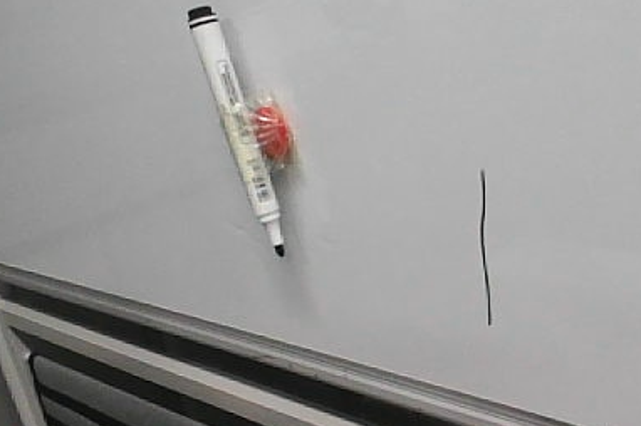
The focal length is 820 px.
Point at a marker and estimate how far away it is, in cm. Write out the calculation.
Location: (203, 25)
Edge pixels: (200, 8), (281, 255)
Size in pixels = sqrt((281 - 200)^2 + (255 - 8)^2) = 260 px
Actual size ≈ 13.8 cm
Distance from the camera = focal length * actual size / size in pixels = 820 * 13.8 / 260 = 43.5 cm
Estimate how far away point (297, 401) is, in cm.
55.6
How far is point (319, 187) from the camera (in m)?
0.448
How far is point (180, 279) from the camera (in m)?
0.580
